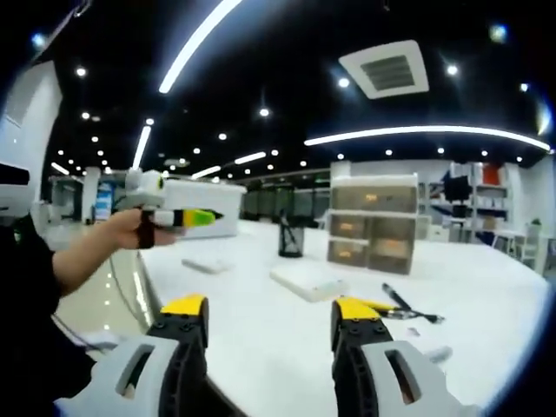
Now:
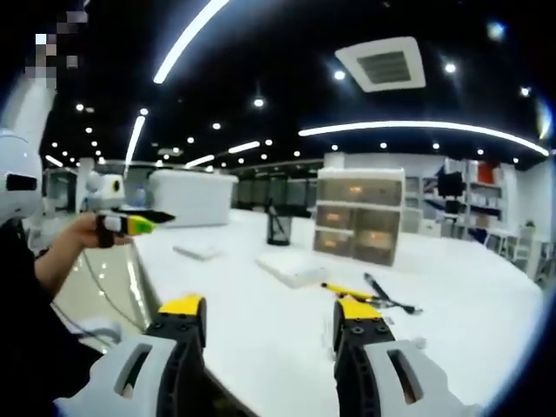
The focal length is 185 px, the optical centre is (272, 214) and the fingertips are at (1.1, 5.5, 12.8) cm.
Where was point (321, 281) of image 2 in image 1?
[340, 293]
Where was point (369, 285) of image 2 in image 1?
[389, 296]
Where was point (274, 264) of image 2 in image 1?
[288, 277]
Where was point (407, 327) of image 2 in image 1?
[432, 337]
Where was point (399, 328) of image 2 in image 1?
[424, 339]
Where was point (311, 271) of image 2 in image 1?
[329, 284]
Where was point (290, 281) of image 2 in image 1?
[307, 295]
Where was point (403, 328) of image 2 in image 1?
[428, 338]
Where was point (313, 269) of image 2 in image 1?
[330, 282]
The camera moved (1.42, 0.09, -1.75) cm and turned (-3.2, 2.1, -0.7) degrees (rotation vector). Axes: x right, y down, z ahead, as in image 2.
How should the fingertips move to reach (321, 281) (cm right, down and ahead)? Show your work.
In image 1: (340, 293)
Lens distortion: too large to triangulate
Depth by eye ≈ 31.6 cm
Right of the camera ≈ 9.0 cm
Down from the camera ≈ 12.2 cm
From the fingertips = (right, down, depth) − fingertips = (9.0, 12.2, 31.6) − (1.1, 5.5, 12.8) = (7.9, 6.7, 18.8) cm
Would the fingertips close on that exact spot? no
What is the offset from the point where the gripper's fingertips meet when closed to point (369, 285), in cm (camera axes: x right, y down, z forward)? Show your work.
In image 1: (389, 296)
Lens distortion: too large to triangulate
Depth by eye ≈ 28.3 cm
Right of the camera ≈ 17.5 cm
Down from the camera ≈ 12.8 cm
From the fingertips = (right, down, depth) − fingertips = (17.5, 12.8, 28.3) − (1.1, 5.5, 12.8) = (16.4, 7.3, 15.5) cm
Would the fingertips close on that exact spot? no
